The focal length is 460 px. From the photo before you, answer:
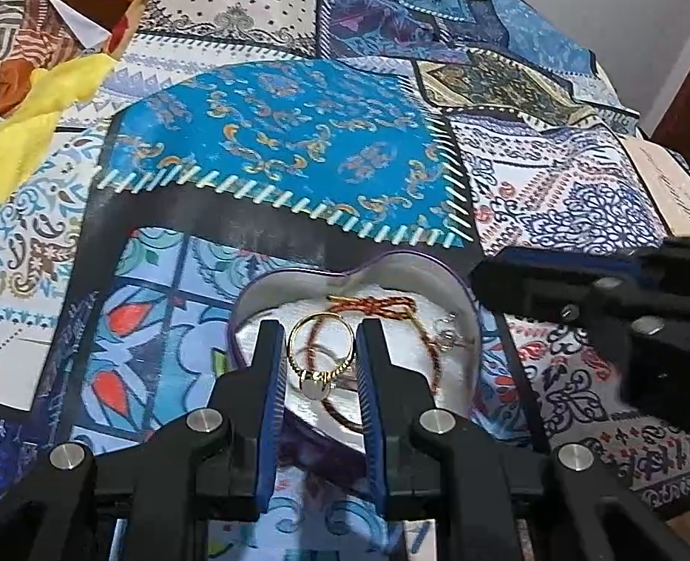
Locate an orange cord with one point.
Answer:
(373, 305)

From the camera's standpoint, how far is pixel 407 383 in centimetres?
9.8

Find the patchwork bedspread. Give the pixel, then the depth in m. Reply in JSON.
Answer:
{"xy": [291, 143], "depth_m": 0.274}

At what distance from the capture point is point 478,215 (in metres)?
0.282

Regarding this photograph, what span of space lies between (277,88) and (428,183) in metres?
0.128

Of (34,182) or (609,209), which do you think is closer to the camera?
(34,182)

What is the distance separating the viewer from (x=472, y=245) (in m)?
0.266

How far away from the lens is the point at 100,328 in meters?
0.173

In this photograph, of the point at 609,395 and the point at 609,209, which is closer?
the point at 609,395

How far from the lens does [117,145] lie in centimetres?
22.3

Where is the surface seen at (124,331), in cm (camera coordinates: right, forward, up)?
(-9.2, 17.6, -2.4)

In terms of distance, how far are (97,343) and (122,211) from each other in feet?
0.238

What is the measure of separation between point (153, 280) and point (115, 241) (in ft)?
0.110

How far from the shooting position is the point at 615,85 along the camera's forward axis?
1727mm

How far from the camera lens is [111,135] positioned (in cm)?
22.4

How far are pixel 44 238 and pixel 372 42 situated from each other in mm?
521

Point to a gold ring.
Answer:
(317,377)

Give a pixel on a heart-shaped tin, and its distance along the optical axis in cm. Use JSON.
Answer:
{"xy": [247, 299], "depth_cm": 16.9}

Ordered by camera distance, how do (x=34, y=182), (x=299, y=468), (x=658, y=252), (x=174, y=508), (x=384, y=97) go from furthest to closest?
1. (x=384, y=97)
2. (x=34, y=182)
3. (x=299, y=468)
4. (x=658, y=252)
5. (x=174, y=508)

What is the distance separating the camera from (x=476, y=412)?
0.193 meters

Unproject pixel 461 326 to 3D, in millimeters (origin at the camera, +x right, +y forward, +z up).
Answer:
(49, 188, -20)
